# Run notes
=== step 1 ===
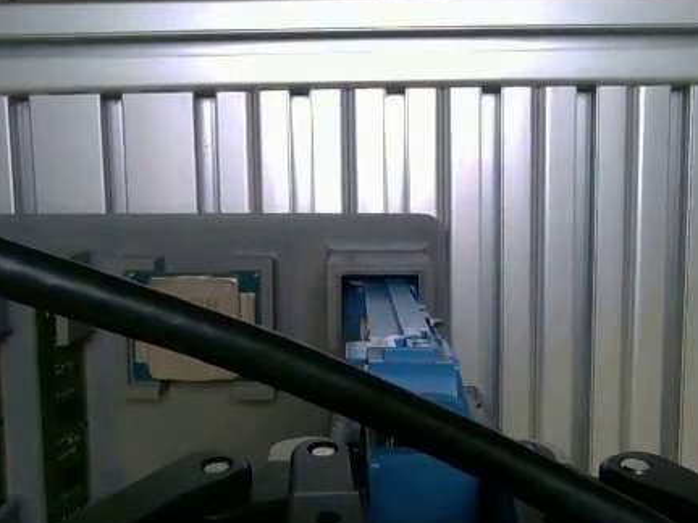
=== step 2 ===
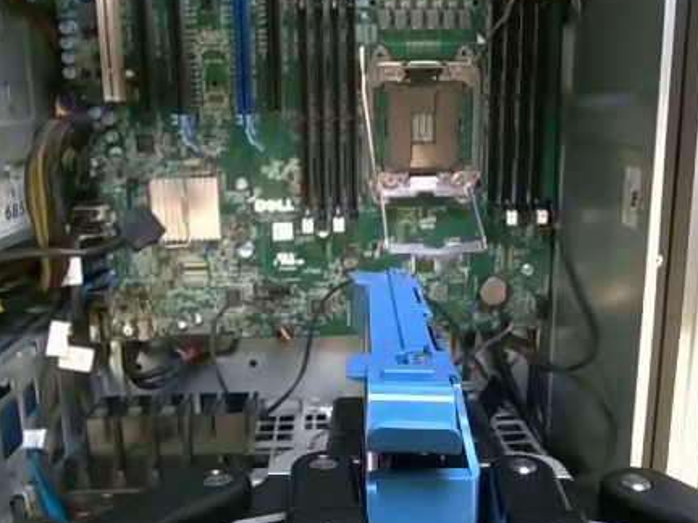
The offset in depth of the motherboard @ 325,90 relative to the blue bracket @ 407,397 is 292 mm.
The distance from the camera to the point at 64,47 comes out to 395 mm.
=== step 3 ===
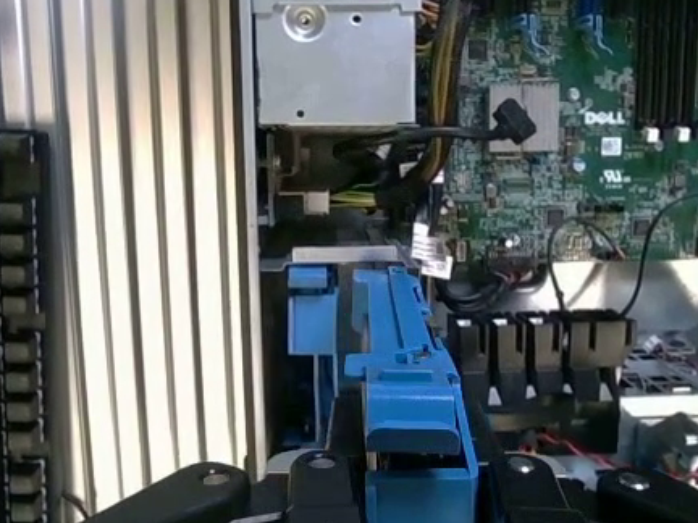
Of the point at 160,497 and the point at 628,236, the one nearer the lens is the point at 160,497.
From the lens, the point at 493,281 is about 417 mm away.
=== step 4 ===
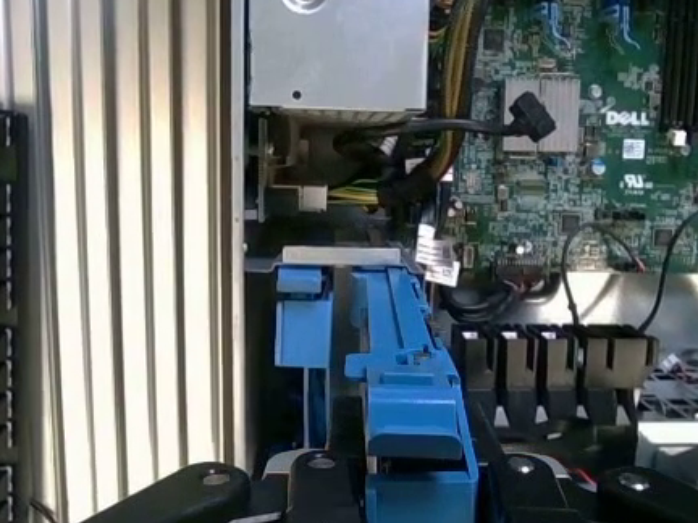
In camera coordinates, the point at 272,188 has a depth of 269 mm.
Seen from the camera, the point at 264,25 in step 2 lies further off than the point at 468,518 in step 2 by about 292 mm.
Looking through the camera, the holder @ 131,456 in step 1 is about 272 mm away.
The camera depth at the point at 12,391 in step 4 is 390 mm.
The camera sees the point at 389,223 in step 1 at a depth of 261 mm.
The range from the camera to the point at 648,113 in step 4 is 376 mm.
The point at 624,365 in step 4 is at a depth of 321 mm.
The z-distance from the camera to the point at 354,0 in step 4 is 218 mm.
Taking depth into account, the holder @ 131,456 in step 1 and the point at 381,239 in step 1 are 140 mm apart.
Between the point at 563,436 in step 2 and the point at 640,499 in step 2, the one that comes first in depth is the point at 640,499 in step 2.
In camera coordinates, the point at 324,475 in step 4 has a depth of 104 mm.
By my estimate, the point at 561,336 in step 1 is 272 mm from the camera.
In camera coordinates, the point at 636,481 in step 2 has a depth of 103 mm.
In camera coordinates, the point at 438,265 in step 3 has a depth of 356 mm.
